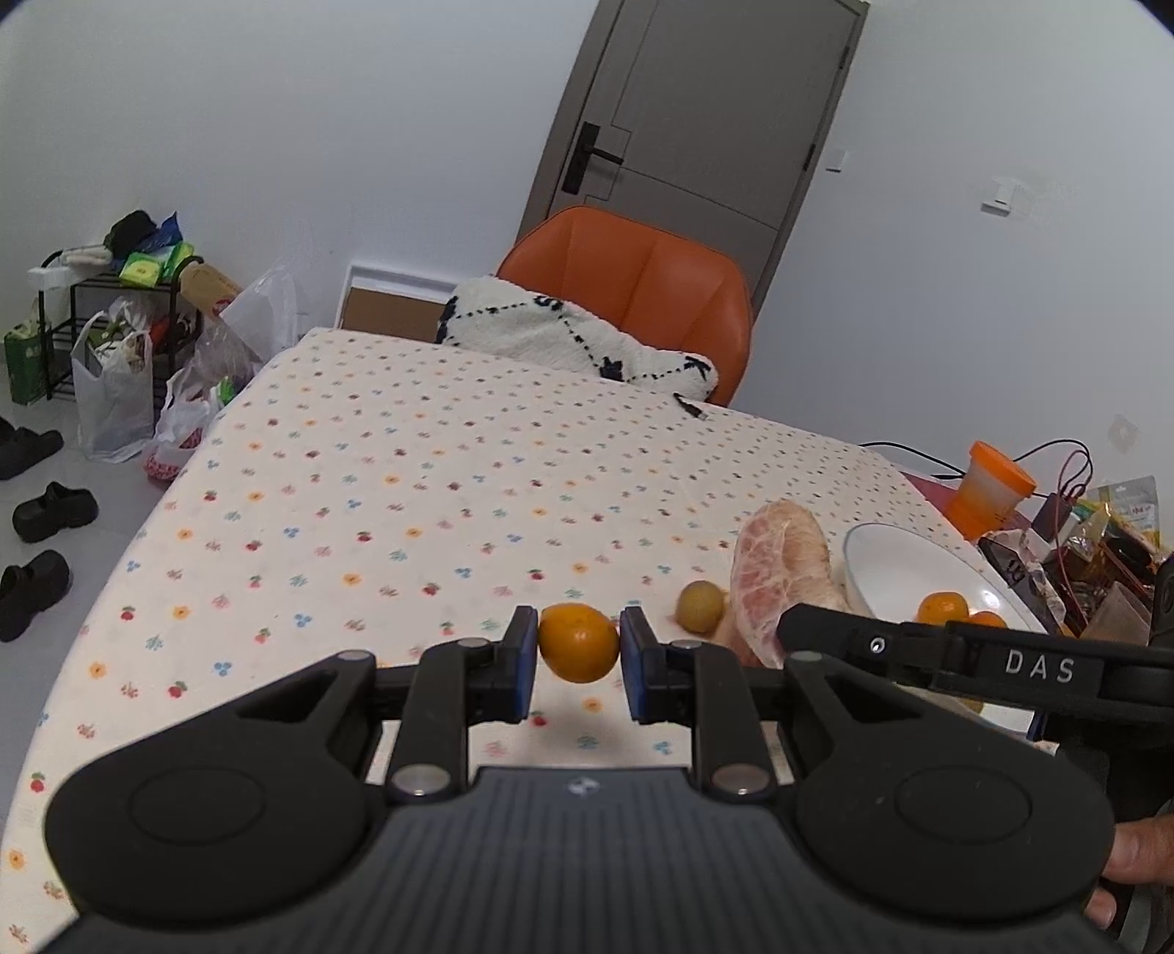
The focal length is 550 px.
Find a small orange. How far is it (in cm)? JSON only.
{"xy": [577, 637], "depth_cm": 13.9}
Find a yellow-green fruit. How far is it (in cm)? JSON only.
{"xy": [703, 601], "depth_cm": 26.2}
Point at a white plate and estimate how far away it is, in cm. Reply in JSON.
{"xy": [894, 568], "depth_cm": 35.9}
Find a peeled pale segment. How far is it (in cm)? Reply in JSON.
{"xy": [780, 551], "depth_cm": 19.0}
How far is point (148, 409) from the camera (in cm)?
116.4
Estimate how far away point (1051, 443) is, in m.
0.753
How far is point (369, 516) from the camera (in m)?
0.265
